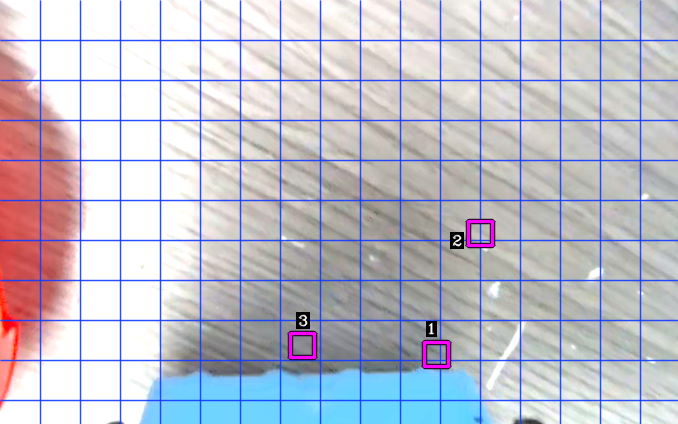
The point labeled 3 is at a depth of 11 cm.
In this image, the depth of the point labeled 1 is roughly 11 cm.
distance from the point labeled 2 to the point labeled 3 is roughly 4 cm
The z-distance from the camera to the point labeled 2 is 10 cm.
